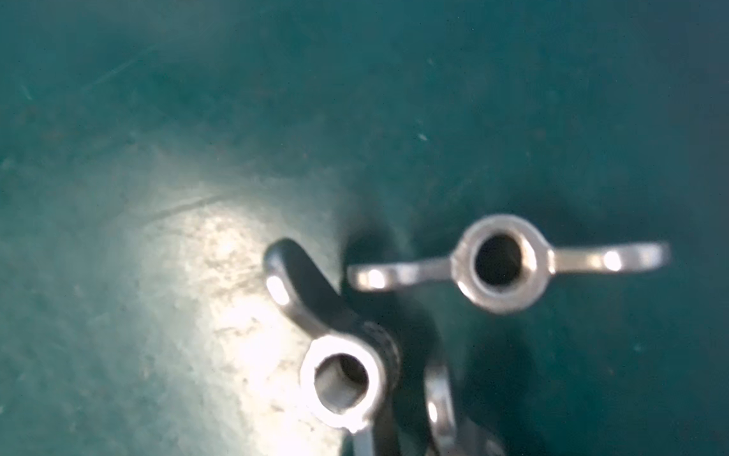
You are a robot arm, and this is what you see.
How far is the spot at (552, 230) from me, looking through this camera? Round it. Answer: 4 inches.
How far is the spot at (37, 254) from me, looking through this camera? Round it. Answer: 5 inches.
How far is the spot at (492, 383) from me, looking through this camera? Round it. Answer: 4 inches.
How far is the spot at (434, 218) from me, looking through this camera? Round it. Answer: 4 inches.
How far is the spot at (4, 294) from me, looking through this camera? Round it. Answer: 5 inches.
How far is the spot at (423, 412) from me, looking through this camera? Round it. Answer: 4 inches.
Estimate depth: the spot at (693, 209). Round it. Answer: 3 inches.
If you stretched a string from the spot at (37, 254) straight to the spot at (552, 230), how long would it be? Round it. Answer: 5 inches.
